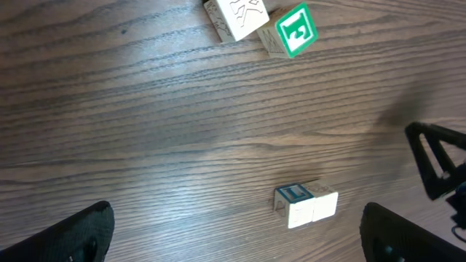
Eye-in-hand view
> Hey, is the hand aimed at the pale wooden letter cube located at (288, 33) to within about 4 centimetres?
no
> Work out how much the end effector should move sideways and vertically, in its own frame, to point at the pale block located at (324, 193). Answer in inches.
Go 4 inches to the right and 4 inches down.
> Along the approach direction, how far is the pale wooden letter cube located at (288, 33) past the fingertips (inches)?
4 inches along the approach axis.
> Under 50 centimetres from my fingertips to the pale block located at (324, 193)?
yes
